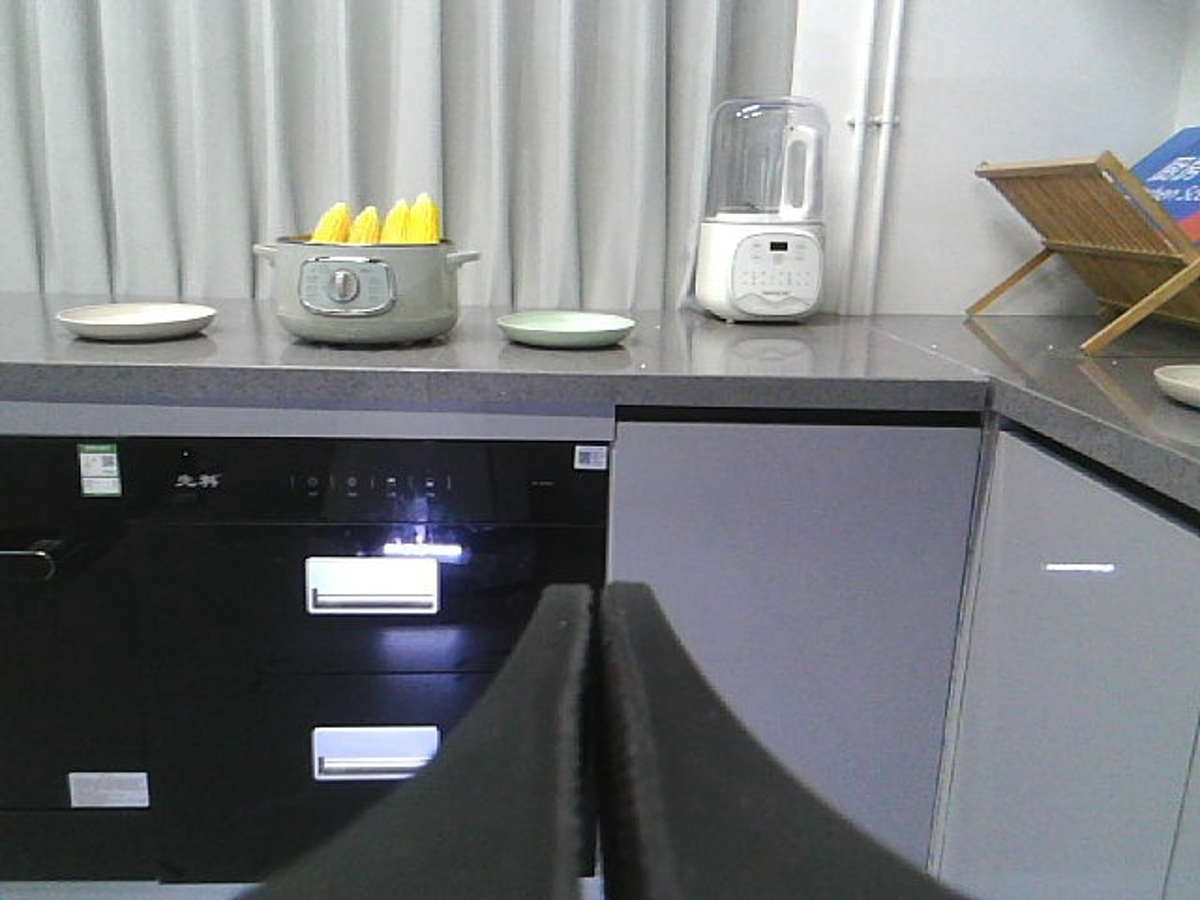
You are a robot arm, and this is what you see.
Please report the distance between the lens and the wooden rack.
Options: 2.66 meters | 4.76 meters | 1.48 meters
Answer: 1.48 meters
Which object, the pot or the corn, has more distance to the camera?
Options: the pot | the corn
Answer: the corn
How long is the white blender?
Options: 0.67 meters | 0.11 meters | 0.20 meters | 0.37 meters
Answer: 0.37 meters
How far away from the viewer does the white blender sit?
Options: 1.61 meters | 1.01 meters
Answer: 1.61 meters
